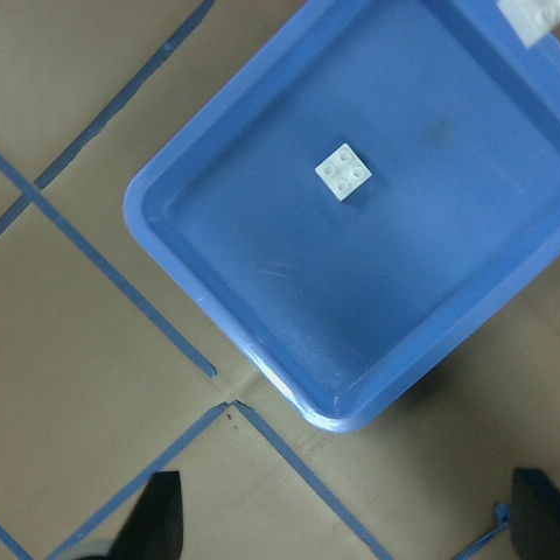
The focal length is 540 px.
width (the white block at (342,172)): 3 cm
